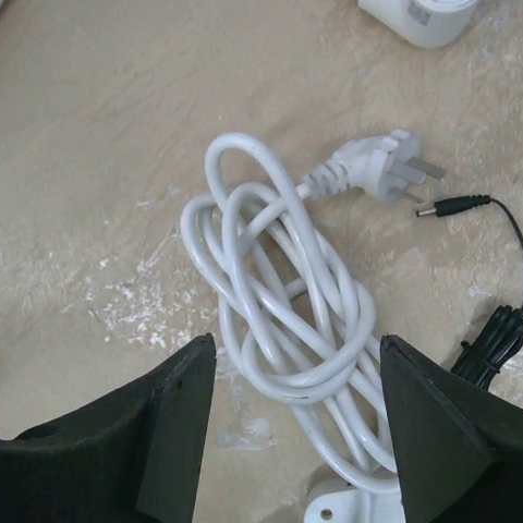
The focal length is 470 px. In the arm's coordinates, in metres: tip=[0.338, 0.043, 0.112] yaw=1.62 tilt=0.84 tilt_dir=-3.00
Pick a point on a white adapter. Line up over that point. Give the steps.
White adapter: at (428, 22)
Going straight down, the gripper lands at: (312, 333)
Error right in the image ~ 0.049 m
Error up in the image ~ 0.131 m
Image right, in the arm's axes = (cos(yaw), sin(yaw)) = (cos(1.62), sin(1.62)) = (-0.049, 0.999)
Image up, in the arm's axes = (-sin(yaw), cos(yaw)) = (-0.999, -0.049)
Move = error right * image right + error up * image up = 0.049 * (-0.049, 0.999) + 0.131 * (-0.999, -0.049) = (-0.133, 0.043) m
Goal = tip + move = (0.338, 0.043) + (-0.133, 0.043) = (0.205, 0.086) m
Length of the move = sqrt((-0.133)**2 + 0.043**2) = 0.140 m
Lined up to begin with (within 0.02 m)? 0.140 >= 0.02, so no
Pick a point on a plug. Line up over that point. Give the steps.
Plug: at (377, 163)
Going straight down, the gripper lands at: (312, 333)
Error right in the image ~ 0.029 m
Error up in the image ~ 0.077 m
Image right, in the arm's axes = (cos(yaw), sin(yaw)) = (cos(1.62), sin(1.62)) = (-0.049, 0.999)
Image up, in the arm's axes = (-sin(yaw), cos(yaw)) = (-0.999, -0.049)
Move = error right * image right + error up * image up = 0.029 * (-0.049, 0.999) + 0.077 * (-0.999, -0.049) = (-0.078, 0.025) m
Goal = tip + move = (0.338, 0.043) + (-0.078, 0.025) = (0.260, 0.068) m
Length of the move = sqrt((-0.078)**2 + 0.025**2) = 0.082 m
Lined up to begin with (within 0.02 m)? 0.082 >= 0.02, so no
